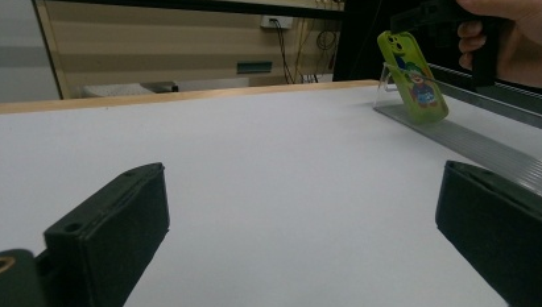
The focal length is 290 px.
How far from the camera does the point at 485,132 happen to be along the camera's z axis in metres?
0.327

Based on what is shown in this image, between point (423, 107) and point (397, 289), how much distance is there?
28.9 cm

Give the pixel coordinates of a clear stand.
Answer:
[454,139]

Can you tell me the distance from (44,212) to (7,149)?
11.4cm

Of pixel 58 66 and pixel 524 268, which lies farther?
pixel 58 66

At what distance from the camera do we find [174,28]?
1309mm

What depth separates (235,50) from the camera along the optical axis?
1499mm

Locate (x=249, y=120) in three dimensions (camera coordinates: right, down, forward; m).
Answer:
(-0.028, -0.043, 0.376)

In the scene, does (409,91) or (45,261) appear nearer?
(45,261)

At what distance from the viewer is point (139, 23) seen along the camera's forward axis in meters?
1.234

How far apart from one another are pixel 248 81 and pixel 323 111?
126.3cm

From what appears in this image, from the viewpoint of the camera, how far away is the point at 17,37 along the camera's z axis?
1.058 meters

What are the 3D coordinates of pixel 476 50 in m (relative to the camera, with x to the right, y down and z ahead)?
(0.251, -0.126, 0.346)

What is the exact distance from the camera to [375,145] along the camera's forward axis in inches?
13.72

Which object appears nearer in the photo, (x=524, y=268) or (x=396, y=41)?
(x=524, y=268)

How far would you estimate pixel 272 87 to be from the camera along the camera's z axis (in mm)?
560

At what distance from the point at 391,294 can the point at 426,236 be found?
2.74 inches

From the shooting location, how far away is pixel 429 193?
27.0cm
